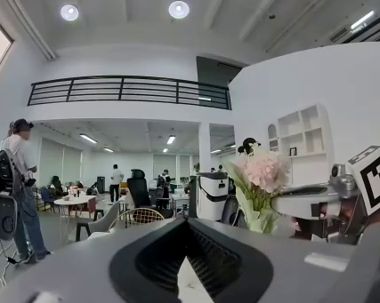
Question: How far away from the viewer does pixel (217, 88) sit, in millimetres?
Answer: 3943 millimetres

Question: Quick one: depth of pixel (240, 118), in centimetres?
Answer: 340.7 centimetres

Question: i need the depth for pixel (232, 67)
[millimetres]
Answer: 5266 millimetres

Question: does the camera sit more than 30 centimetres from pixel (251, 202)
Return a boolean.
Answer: false

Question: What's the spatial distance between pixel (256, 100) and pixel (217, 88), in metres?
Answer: 1.509 metres

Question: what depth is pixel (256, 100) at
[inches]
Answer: 111.8 inches

